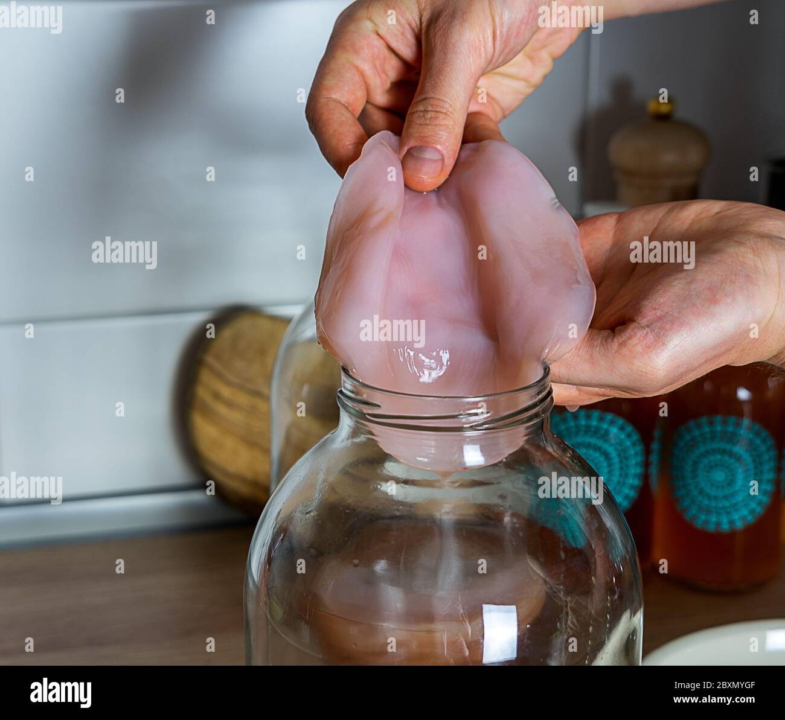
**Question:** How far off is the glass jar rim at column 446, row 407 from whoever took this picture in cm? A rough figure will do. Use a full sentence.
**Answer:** The camera is separated from the glass jar rim at column 446, row 407 by 56 cm.

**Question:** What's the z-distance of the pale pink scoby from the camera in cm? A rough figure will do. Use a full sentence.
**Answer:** From the viewpoint of this photo, the pale pink scoby is 60 cm away.

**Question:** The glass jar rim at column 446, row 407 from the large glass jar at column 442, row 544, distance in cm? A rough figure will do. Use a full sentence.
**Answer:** The real-world distance between the glass jar rim at column 446, row 407 and the large glass jar at column 442, row 544 is approximately 6 cm.

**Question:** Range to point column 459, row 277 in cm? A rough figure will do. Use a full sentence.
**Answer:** Looking through the camera, point column 459, row 277 is about 60 cm away.

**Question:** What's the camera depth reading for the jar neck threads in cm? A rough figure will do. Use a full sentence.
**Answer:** Seen from the camera, the jar neck threads lie at a depth of 56 cm.

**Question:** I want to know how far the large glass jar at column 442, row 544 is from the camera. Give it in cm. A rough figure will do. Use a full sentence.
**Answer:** The scene depth at the large glass jar at column 442, row 544 is 59 cm.

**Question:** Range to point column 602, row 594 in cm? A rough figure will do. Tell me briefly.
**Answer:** Point column 602, row 594 sits 60 cm from the camera.

